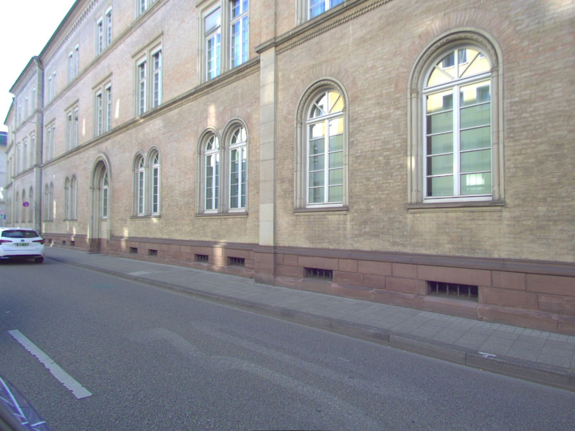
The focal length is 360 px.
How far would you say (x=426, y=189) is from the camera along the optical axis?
21.1 feet

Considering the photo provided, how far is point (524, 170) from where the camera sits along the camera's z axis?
17.0 feet

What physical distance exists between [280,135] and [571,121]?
18.8 ft

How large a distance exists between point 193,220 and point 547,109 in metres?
10.1

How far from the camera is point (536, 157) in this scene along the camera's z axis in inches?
200

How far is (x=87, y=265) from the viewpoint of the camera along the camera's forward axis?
46.6 ft

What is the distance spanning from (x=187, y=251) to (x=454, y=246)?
891 cm

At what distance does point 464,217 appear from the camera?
576cm

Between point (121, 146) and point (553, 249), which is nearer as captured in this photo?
point (553, 249)

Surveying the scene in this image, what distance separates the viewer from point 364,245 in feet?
23.2

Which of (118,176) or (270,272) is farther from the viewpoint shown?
(118,176)

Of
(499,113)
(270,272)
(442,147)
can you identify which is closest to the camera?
(499,113)

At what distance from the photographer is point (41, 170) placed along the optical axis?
2778 centimetres

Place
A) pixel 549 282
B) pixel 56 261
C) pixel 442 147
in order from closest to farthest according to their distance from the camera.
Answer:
pixel 549 282, pixel 442 147, pixel 56 261

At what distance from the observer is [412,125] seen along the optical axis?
21.1 ft

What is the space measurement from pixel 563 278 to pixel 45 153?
3202 centimetres

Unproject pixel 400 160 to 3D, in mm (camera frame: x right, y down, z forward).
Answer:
(2091, -997, 6569)

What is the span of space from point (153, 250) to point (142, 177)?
363 centimetres

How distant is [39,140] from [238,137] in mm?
24770

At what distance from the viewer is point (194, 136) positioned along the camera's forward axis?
40.0 feet

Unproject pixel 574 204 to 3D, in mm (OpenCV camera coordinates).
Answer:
(3846, -141, 4733)

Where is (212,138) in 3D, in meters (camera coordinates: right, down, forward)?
(-2.49, -2.51, 12.01)

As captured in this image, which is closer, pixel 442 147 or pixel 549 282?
pixel 549 282
